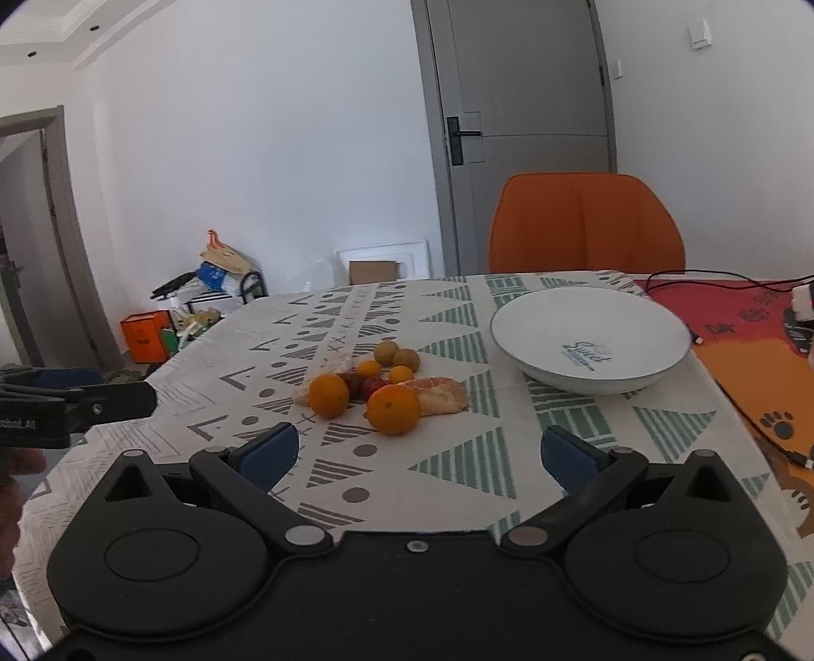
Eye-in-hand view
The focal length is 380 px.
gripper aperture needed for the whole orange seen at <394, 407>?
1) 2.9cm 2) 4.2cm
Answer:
2
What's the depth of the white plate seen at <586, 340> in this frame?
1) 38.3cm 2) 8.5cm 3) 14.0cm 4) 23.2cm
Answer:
1
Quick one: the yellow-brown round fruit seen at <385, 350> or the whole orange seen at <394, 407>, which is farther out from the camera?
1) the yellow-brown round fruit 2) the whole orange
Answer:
1
